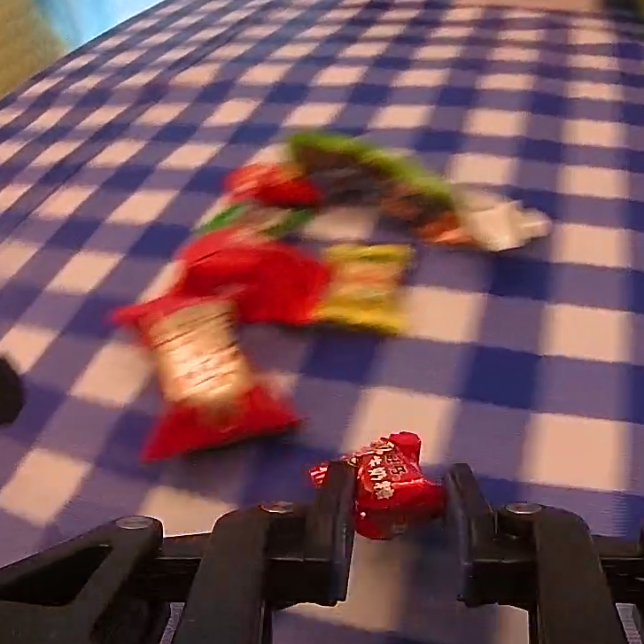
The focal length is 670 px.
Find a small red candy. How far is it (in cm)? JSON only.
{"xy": [391, 484], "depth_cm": 13.6}
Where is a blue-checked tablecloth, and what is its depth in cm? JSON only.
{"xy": [622, 258], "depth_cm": 26.5}
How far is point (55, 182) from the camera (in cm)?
35.4
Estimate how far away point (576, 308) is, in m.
0.244
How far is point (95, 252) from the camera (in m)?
0.297
